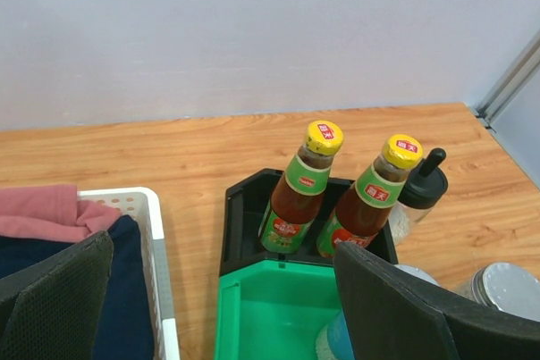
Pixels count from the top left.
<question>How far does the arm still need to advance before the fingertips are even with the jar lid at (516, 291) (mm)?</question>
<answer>61 mm</answer>
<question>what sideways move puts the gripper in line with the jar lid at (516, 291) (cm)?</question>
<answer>right by 23.2 cm</answer>
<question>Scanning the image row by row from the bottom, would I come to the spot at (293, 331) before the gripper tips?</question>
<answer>yes</answer>
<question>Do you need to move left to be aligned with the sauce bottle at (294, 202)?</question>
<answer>no</answer>
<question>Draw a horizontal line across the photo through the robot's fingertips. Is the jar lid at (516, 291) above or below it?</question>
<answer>below</answer>
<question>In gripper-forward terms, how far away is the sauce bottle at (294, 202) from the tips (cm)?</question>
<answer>16.0 cm</answer>
